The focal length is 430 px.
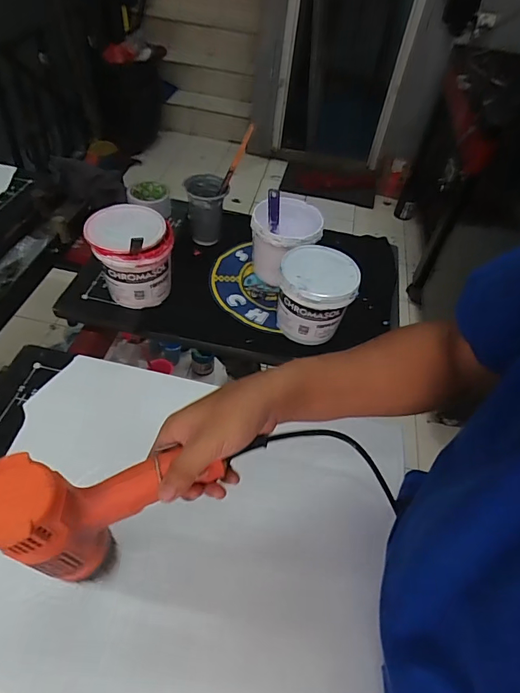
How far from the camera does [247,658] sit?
0.46 m

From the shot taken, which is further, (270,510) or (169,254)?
(169,254)

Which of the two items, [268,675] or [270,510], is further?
[270,510]

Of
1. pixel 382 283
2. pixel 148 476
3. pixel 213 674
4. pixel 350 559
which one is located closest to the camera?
pixel 148 476

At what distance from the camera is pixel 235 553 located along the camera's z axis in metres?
0.52

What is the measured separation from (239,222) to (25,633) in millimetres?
824

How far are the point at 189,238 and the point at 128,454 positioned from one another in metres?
0.48

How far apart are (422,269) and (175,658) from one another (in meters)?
2.16

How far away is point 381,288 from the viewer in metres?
1.06

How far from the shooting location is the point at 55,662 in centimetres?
42.1

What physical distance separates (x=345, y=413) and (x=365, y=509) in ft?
0.68

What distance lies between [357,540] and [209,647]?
209mm

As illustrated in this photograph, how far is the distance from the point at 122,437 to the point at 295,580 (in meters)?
0.30

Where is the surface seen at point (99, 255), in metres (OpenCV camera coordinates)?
(-0.254, -0.144, 0.686)

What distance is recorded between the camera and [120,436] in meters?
0.62

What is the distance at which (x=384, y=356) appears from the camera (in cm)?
41.3

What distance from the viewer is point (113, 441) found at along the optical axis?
61.6 cm

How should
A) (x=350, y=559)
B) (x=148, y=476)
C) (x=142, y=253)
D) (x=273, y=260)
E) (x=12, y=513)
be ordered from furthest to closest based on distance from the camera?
1. (x=273, y=260)
2. (x=142, y=253)
3. (x=350, y=559)
4. (x=148, y=476)
5. (x=12, y=513)

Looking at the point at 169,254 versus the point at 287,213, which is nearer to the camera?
the point at 169,254

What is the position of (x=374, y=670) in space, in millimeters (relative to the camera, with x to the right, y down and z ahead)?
(121, 343, 458)

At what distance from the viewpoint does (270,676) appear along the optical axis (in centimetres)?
44.9

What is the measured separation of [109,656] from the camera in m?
0.44

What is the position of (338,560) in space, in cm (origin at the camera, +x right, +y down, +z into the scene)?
(9.5, 26.1, 52.8)
